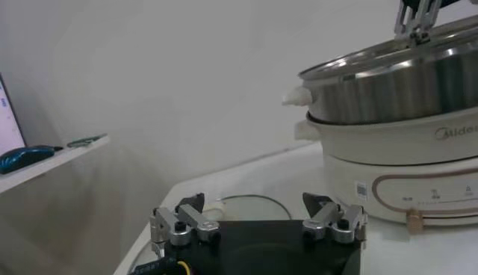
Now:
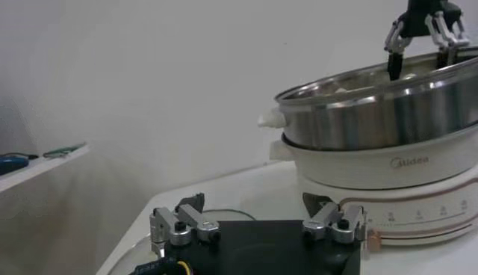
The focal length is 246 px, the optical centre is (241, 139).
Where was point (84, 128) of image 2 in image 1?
[105, 119]
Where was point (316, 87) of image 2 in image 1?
[343, 63]
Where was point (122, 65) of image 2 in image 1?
[137, 53]
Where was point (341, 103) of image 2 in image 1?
[372, 71]
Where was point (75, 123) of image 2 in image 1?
[96, 115]
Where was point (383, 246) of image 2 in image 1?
[426, 227]
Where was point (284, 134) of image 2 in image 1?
[309, 112]
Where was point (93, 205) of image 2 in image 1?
[117, 194]
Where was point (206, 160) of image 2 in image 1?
[226, 147]
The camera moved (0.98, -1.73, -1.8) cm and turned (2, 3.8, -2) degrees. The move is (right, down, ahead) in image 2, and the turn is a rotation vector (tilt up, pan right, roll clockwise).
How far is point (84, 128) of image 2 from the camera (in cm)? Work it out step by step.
Same point in image 1: (105, 119)
Lens distortion: small
Without the rotation = (105, 119) rotated by (-2, -3.8, 2) degrees = (84, 122)
Shift in y = 122 - 128 = -6 px, too small to triangulate
Depth: about 73.1 cm
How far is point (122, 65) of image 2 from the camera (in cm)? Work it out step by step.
Same point in image 1: (137, 53)
Lens distortion: small
Without the rotation = (137, 53) rotated by (-2, -3.8, 2) degrees = (122, 56)
Shift in y = 56 - 65 = -9 px, too small to triangulate
Depth: about 68.6 cm
